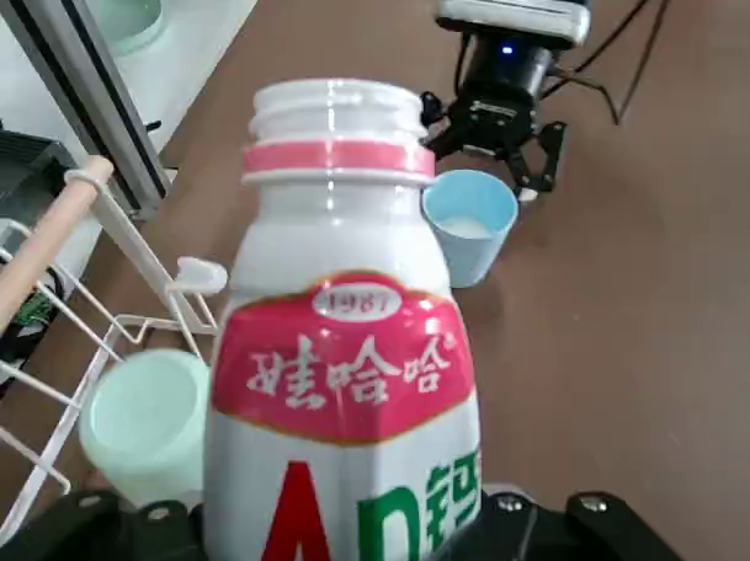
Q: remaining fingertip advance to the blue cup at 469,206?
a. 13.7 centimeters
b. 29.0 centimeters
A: b
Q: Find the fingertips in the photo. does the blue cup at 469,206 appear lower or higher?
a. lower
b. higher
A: b
